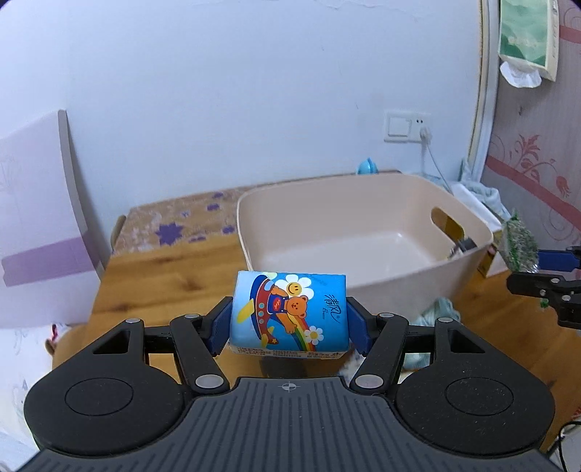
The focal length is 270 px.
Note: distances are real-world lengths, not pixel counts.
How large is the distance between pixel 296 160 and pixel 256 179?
0.356ft

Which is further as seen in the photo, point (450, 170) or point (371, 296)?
point (450, 170)

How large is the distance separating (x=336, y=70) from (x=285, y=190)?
15.16 inches

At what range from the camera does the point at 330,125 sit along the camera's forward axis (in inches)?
24.40

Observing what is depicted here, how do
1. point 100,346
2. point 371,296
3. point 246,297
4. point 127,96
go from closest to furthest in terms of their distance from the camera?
point 100,346, point 246,297, point 371,296, point 127,96

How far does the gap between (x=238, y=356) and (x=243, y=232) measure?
0.481 ft

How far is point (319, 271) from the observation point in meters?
0.40

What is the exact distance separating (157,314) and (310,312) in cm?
28.7

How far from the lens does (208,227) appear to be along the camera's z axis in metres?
0.51

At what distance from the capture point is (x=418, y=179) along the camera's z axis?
1.300 feet

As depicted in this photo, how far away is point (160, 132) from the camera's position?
0.52m

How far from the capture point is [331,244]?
43.9cm

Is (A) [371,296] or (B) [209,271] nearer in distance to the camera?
(A) [371,296]

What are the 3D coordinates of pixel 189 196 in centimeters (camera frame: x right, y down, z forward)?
(-24.4, -10.0, 61.8)

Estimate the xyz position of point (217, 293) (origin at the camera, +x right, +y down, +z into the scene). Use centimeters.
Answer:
(-10.2, 7.7, 36.8)

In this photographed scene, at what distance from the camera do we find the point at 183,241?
1.546 feet

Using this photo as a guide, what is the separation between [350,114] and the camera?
61.7 cm

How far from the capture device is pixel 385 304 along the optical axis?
0.24 meters

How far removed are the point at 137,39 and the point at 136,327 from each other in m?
0.59

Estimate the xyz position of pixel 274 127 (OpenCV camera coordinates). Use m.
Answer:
(-0.036, -0.256, 0.589)

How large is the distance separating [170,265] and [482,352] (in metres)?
0.44

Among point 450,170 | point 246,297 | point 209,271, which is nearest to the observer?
point 246,297

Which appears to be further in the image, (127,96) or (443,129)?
(443,129)
